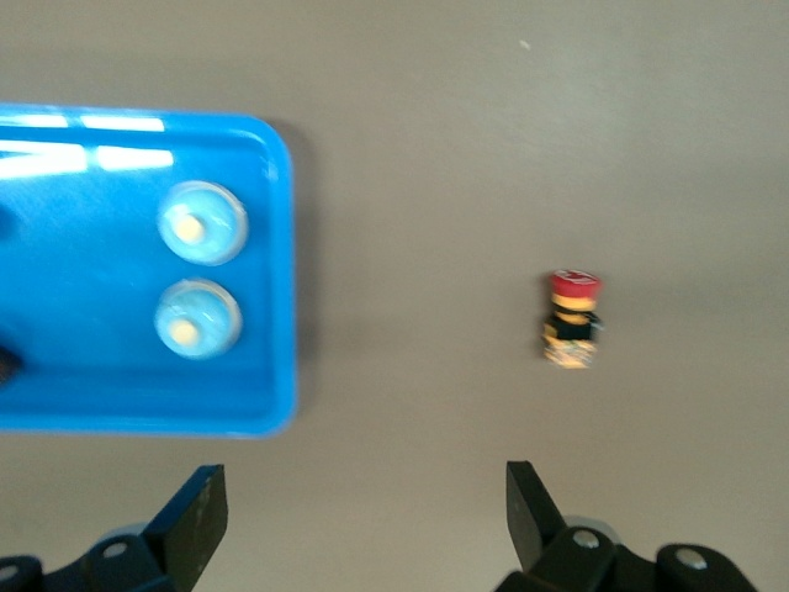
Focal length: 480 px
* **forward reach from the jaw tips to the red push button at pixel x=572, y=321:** 23.4 centimeters
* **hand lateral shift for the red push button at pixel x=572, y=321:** 15.9 centimeters right
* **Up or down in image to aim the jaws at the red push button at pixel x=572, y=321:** up
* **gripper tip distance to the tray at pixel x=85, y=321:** 36.4 centimeters
